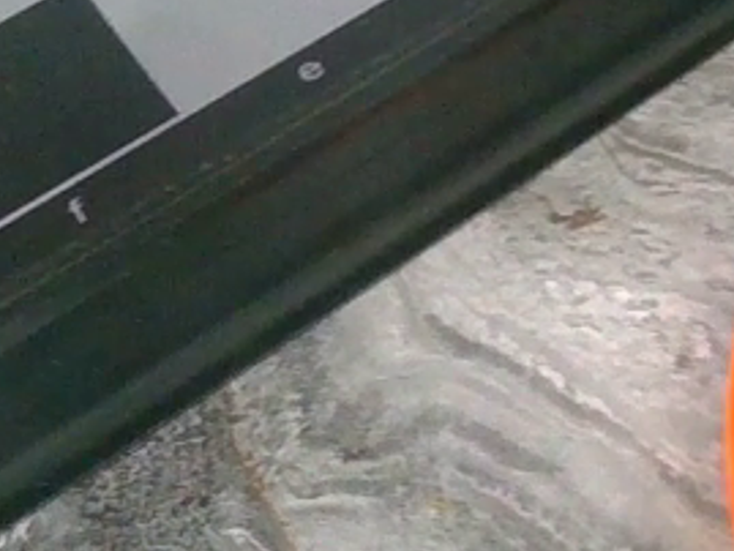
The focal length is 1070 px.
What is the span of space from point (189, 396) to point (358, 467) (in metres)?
0.030

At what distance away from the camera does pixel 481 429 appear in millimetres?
169

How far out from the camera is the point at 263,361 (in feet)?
0.594

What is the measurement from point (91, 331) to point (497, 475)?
0.209 feet

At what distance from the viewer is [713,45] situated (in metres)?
0.198

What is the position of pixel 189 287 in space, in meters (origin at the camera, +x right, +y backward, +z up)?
(-0.027, -0.165, -0.002)

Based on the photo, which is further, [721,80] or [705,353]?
[721,80]

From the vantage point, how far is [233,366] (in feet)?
0.585

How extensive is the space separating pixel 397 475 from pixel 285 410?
0.021 meters

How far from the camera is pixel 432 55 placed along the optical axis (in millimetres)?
159

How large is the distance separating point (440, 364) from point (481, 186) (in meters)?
0.032

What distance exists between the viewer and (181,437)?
17.6 centimetres

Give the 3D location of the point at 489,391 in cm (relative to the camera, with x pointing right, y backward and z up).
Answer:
(1.9, -17.2, -1.8)

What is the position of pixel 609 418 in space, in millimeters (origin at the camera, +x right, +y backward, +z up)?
(37, -166, -21)

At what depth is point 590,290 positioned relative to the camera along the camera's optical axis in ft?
0.585

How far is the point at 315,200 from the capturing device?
167mm

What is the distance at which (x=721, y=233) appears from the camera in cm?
17.9

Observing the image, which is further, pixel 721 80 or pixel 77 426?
pixel 721 80

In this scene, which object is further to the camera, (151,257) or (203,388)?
(203,388)

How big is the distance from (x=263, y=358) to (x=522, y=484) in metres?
0.047
